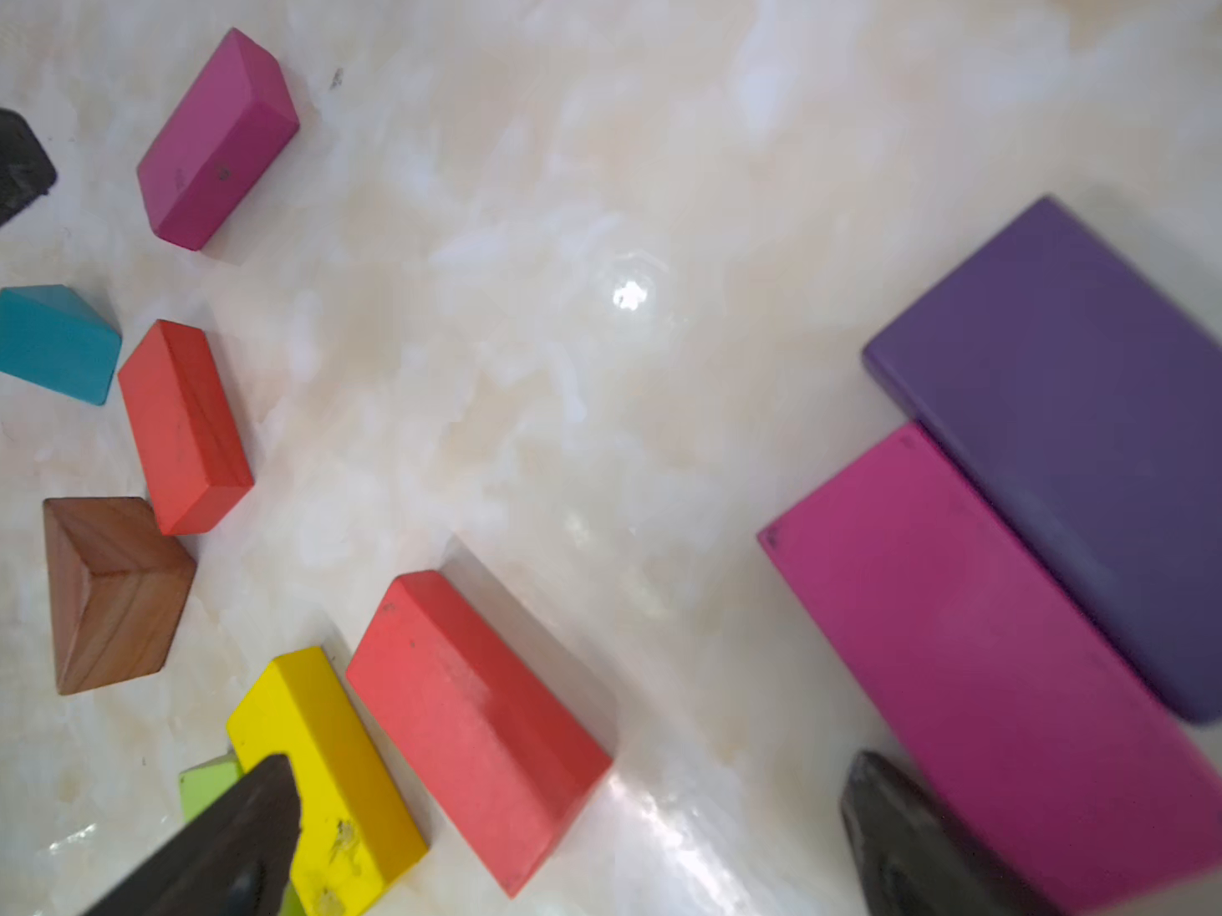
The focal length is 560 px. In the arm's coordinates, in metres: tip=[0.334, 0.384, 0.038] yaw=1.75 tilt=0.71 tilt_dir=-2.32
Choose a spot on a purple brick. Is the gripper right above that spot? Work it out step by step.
Purple brick: pixel (1142, 453)
Where the gripper would land: (629, 744)
Error right in the picture ~ 0.077 m
Error up in the picture ~ 0.051 m
Picture right, in the arm's axes = (cos(yaw), sin(yaw)) = (cos(1.75), sin(1.75)) = (-0.178, 0.984)
Picture up, in the arm's axes = (-sin(yaw), cos(yaw)) = (-0.984, -0.178)
Move = error right * picture right + error up * picture up = 0.077 * (-0.178, 0.984) + 0.051 * (-0.984, -0.178) = (-0.064, 0.067) m
Target = tip + move = (0.334, 0.384) + (-0.064, 0.067) = (0.270, 0.451) m
Length of the move = sqrt((-0.064)**2 + 0.067**2) = 0.093 m
Lined up (within 0.02 m)? 0.093 >= 0.02, so no
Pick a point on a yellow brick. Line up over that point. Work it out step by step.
Yellow brick: pixel (330, 774)
Where the gripper would land: (629, 744)
Error right in the picture ~ -0.073 m
Error up in the picture ~ -0.014 m
Picture right, in the arm's axes = (cos(yaw), sin(yaw)) = (cos(1.75), sin(1.75)) = (-0.178, 0.984)
Picture up, in the arm's axes = (-sin(yaw), cos(yaw)) = (-0.984, -0.178)
Move = error right * picture right + error up * picture up = -0.073 * (-0.178, 0.984) + (-0.014) * (-0.984, -0.178) = (0.027, -0.069) m
Target = tip + move = (0.334, 0.384) + (0.027, -0.069) = (0.361, 0.315) m
Length of the move = sqrt(0.027**2 + (-0.069)**2) = 0.074 m
Lined up before moving (within 0.02 m)? 0.074 >= 0.02, so no
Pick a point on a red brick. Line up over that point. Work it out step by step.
Red brick: pixel (479, 722)
Where the gripper would land: (629, 744)
Error right in the picture ~ -0.027 m
Error up in the picture ~ 0.005 m
Picture right, in the arm's axes = (cos(yaw), sin(yaw)) = (cos(1.75), sin(1.75)) = (-0.178, 0.984)
Picture up, in the arm's axes = (-sin(yaw), cos(yaw)) = (-0.984, -0.178)
Move = error right * picture right + error up * picture up = -0.027 * (-0.178, 0.984) + 0.005 * (-0.984, -0.178) = (0.000, -0.027) m
Target = tip + move = (0.334, 0.384) + (0.000, -0.027) = (0.334, 0.357) m
Length of the move = sqrt(0.000**2 + (-0.027)**2) = 0.027 m
Lined up before moving (within 0.02 m)? 0.027 >= 0.02, so no
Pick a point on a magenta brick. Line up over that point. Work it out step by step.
Magenta brick: pixel (1002, 664)
Where the gripper would land: (629, 744)
Error right in the picture ~ 0.062 m
Error up in the picture ~ 0.025 m
Picture right, in the arm's axes = (cos(yaw), sin(yaw)) = (cos(1.75), sin(1.75)) = (-0.178, 0.984)
Picture up, in the arm's axes = (-sin(yaw), cos(yaw)) = (-0.984, -0.178)
Move = error right * picture right + error up * picture up = 0.062 * (-0.178, 0.984) + 0.025 * (-0.984, -0.178) = (-0.036, 0.057) m
Target = tip + move = (0.334, 0.384) + (-0.036, 0.057) = (0.298, 0.441) m
Length of the move = sqrt((-0.036)**2 + 0.057**2) = 0.067 m
Lined up before moving (within 0.02 m)? 0.067 >= 0.02, so no
